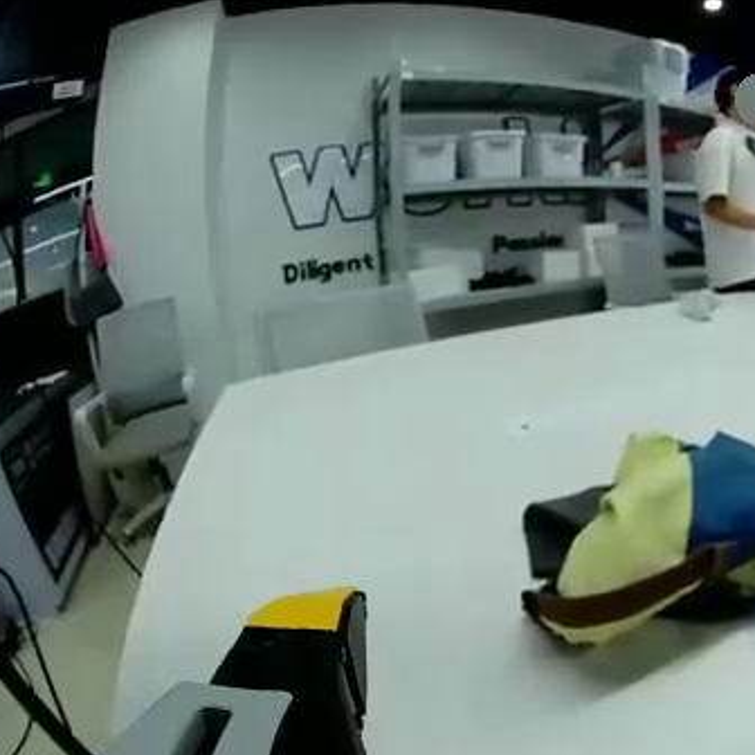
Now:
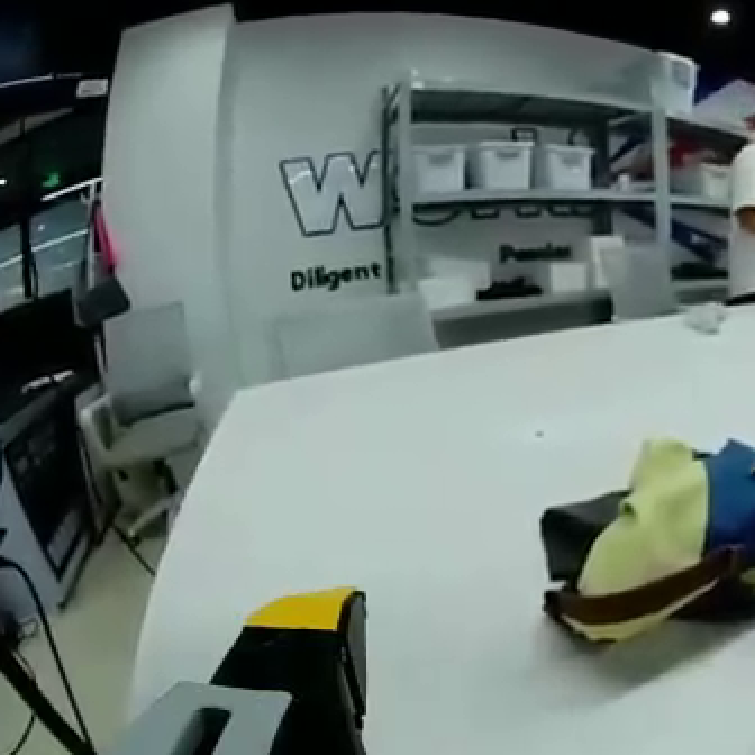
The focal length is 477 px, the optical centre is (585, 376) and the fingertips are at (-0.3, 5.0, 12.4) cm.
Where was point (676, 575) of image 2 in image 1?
[659, 575]
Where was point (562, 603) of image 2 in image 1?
[540, 604]
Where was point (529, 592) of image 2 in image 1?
[509, 591]
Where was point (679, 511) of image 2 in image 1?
[663, 507]
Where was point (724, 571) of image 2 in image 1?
[708, 571]
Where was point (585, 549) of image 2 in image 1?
[565, 547]
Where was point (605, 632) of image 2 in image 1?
[585, 635]
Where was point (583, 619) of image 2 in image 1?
[561, 621]
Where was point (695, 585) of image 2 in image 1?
[678, 585]
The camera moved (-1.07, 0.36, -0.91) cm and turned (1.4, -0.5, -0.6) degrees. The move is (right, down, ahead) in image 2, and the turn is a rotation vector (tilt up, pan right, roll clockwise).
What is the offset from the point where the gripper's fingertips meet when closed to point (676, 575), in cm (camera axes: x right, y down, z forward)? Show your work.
Match in image 1: (659, 575)
Lens distortion: too large to triangulate
Depth by eye ≈ 25.0 cm
Right of the camera ≈ 5.1 cm
Down from the camera ≈ 11.3 cm
Offset = (right, down, depth) - fingertips = (5.1, 11.3, 25.0) - (-0.3, 5.0, 12.4) = (5.4, 6.3, 12.6) cm
Would closing now pinch that exact spot? no
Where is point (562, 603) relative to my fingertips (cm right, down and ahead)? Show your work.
Match in image 1: (540, 604)
Lens distortion: too large to triangulate
Depth by eye ≈ 25.3 cm
Right of the camera ≈ -1.3 cm
Down from the camera ≈ 13.1 cm
Offset = (right, down, depth) - fingertips = (-1.3, 13.1, 25.3) - (-0.3, 5.0, 12.4) = (-1.0, 8.1, 12.9) cm
Would closing now pinch that exact spot? no
